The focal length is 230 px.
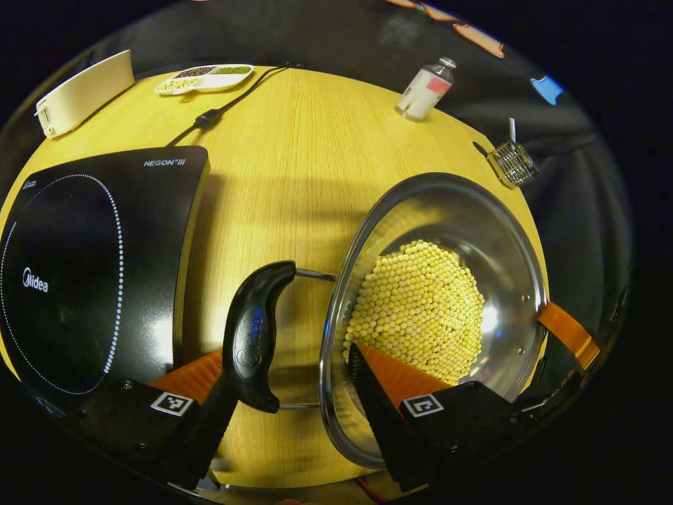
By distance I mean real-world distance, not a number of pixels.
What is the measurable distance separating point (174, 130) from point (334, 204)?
0.657 feet

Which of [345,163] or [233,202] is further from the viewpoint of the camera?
[345,163]

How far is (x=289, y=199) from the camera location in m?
0.18

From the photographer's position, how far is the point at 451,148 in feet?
1.07

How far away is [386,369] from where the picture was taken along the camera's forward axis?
0.341 feet

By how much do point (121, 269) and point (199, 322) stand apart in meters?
0.07

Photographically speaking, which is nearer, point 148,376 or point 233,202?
point 148,376

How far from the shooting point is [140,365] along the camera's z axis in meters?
0.07

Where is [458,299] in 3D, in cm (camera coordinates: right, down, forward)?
(12.5, 5.2, 19.7)

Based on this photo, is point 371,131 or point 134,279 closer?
point 134,279

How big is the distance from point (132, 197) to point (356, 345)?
18.2 centimetres

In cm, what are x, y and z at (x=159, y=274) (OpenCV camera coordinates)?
(-9.0, 1.3, 8.8)

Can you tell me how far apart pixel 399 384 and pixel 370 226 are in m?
0.09

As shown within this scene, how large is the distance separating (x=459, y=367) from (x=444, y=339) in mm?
47

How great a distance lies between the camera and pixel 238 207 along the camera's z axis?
0.17m

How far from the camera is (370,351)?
0.13 metres

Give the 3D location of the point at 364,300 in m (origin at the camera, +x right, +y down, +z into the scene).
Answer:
(0.023, 0.042, 0.169)

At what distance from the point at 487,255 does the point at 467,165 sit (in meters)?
0.22

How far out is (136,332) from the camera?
73mm

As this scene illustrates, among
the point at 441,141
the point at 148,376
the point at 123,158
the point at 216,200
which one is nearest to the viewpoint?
the point at 148,376

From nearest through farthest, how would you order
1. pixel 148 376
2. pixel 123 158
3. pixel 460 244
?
pixel 148 376 < pixel 123 158 < pixel 460 244

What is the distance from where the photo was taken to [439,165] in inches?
11.02

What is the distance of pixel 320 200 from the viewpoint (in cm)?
19.2
